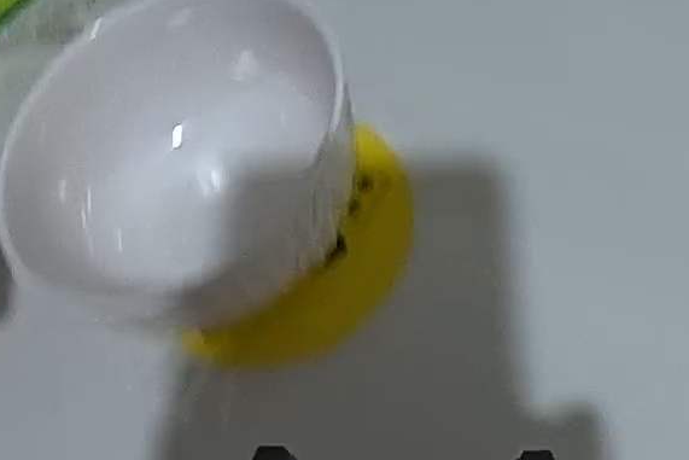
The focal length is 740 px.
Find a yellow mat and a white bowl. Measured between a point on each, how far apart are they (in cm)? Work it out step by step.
Yellow mat: pixel (343, 271), depth ~ 24.0 cm
White bowl: pixel (171, 184), depth ~ 25.7 cm
Difference in the image plane ~ 7.1 cm
Depth difference = 25.7 - 24.0 = 1.7 cm
Total distance = sqrt(difference in the image plane**2 + depth difference**2) = sqrt(7.1**2 + 1.7**2) = 7.3 cm
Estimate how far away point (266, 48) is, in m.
0.229
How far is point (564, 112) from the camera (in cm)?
24.8
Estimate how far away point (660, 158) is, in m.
0.234
